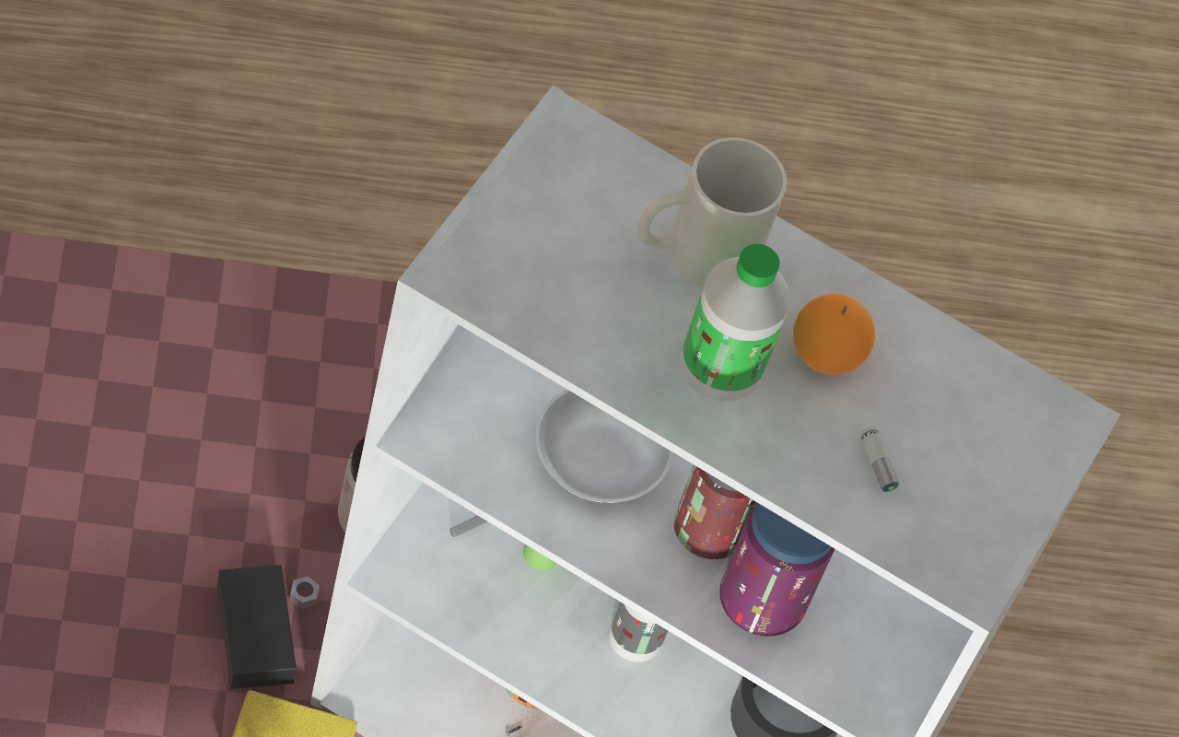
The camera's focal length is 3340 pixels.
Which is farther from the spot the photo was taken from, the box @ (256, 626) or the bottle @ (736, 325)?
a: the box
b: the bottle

a

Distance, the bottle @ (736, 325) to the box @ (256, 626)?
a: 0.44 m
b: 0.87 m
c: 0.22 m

b

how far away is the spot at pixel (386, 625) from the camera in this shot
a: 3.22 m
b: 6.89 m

a

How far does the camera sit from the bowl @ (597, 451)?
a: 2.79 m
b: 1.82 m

a

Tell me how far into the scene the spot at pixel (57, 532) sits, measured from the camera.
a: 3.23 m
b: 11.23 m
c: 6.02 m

a

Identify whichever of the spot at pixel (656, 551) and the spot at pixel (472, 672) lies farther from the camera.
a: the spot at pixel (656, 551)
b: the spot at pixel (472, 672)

b

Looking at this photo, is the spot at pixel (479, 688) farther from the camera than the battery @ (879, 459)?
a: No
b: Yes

b

